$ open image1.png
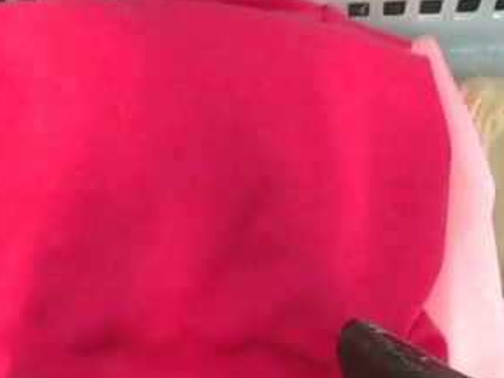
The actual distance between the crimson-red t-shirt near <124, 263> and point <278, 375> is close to 1.9 inches.
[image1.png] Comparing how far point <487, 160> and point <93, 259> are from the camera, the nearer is point <93, 259>.
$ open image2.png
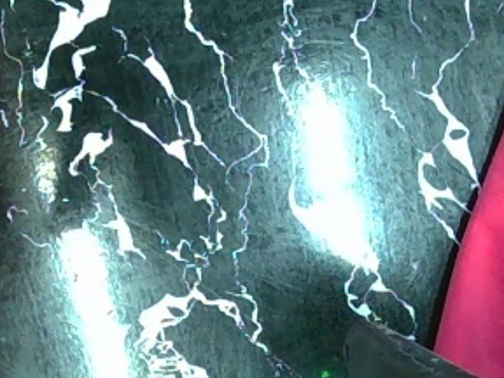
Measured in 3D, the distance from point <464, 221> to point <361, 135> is 2.3 inches.
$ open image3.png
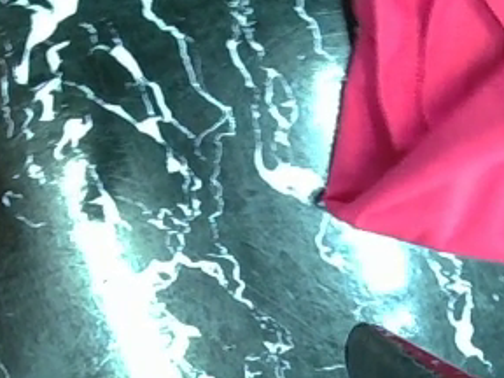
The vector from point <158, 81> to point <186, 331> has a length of 4.7 inches.
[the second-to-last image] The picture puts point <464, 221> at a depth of 12.0 inches.
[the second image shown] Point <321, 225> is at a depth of 11.6 inches.
